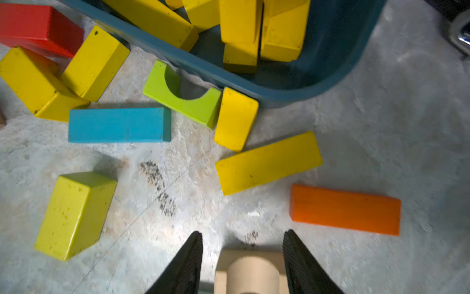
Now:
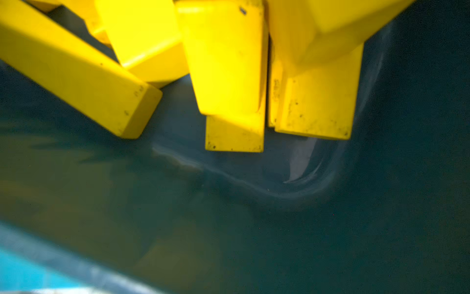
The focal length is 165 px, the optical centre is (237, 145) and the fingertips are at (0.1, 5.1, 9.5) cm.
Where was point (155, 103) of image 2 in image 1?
[195, 39]
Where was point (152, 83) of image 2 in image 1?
[196, 27]
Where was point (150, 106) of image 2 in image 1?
[193, 40]
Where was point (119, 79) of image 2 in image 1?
[178, 22]
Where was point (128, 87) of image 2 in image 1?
[182, 26]
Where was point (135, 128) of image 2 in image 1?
[185, 48]
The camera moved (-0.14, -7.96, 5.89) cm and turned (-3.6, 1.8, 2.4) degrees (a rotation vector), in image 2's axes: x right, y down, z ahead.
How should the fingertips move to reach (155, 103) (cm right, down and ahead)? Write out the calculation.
Same point in image 1: (195, 39)
Lens distortion: small, but non-square pixels can throw off triangulation
Depth by eye ≈ 9.1 cm
Right of the camera = (x − centre x) × depth / focal length = (155 − 237) × 9.1 / 165 = -4.5 cm
Down from the camera = (y − centre y) × depth / focal length = (103 − 145) × 9.1 / 165 = -2.3 cm
From the fingertips = (right, down, depth) − fingertips = (-4.5, -2.3, 9.1) − (0.1, 5.1, 9.5) = (-4.6, -7.4, -0.4) cm
Between the fingers? no
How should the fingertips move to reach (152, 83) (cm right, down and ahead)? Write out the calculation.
Same point in image 1: (196, 27)
Lens distortion: small, but non-square pixels can throw off triangulation
Depth by eye ≈ 8.6 cm
Right of the camera ≈ -4.4 cm
Down from the camera ≈ -3.0 cm
From the fingertips = (right, down, depth) − fingertips = (-4.4, -3.0, 8.6) − (0.1, 5.1, 9.5) = (-4.5, -8.1, -0.9) cm
Between the fingers? no
